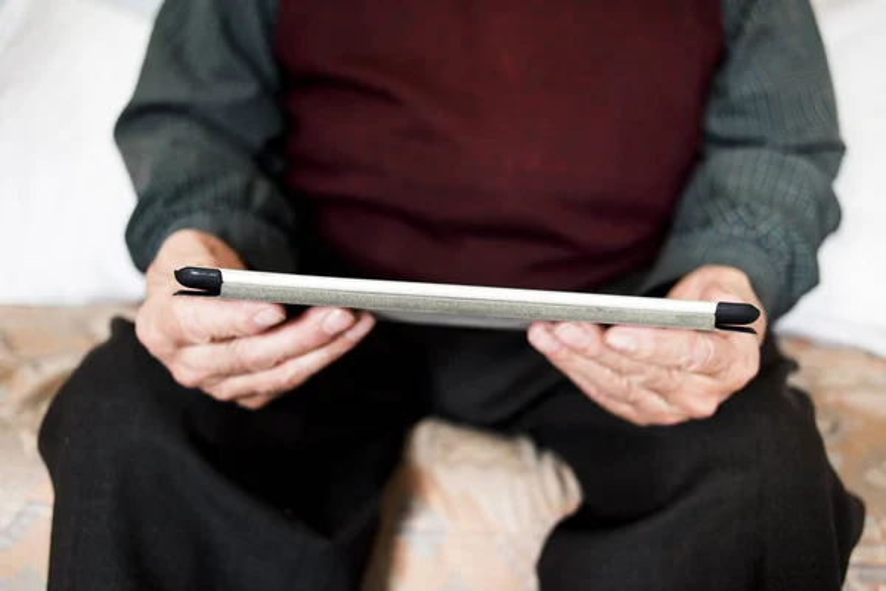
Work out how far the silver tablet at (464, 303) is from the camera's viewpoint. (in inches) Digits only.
20.9
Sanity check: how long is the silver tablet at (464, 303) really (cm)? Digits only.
25.0
